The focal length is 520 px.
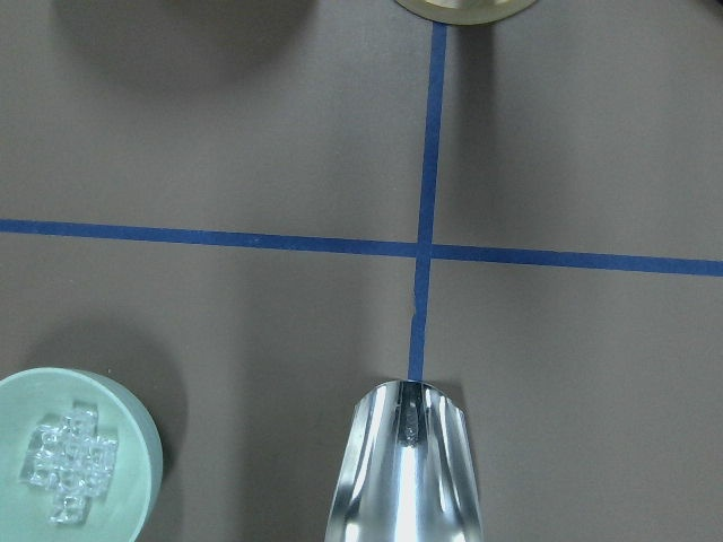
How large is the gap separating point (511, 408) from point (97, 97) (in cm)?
37.1

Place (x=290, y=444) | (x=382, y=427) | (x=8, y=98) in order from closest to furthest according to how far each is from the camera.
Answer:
(x=382, y=427), (x=290, y=444), (x=8, y=98)

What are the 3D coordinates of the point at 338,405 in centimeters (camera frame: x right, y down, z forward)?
(-1.7, 9.5, 36.5)

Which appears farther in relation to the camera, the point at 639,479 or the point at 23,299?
the point at 23,299

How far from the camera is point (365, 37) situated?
36.6 cm

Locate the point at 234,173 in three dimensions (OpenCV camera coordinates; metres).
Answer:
(-0.092, -0.069, 0.374)

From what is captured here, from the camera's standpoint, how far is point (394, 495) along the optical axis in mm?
330

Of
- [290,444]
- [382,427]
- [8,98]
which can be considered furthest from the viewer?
[8,98]

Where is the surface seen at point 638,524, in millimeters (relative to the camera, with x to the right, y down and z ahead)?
(182, 169, 344)

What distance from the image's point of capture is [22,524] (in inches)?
14.28

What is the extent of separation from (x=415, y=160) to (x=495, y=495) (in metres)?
0.23

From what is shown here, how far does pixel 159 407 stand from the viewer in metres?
0.38

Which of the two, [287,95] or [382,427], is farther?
[287,95]

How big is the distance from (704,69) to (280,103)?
286 mm

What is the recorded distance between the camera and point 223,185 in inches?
14.76

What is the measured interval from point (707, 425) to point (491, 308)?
0.16m

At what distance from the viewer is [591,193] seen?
1.147 feet

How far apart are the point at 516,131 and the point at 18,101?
36.7 cm

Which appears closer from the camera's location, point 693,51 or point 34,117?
point 693,51

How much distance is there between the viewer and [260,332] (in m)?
0.37

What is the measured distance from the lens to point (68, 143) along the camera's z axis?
38.7 cm

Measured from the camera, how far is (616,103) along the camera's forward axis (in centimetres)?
34.9

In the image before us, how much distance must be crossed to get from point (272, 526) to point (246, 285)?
0.17 metres
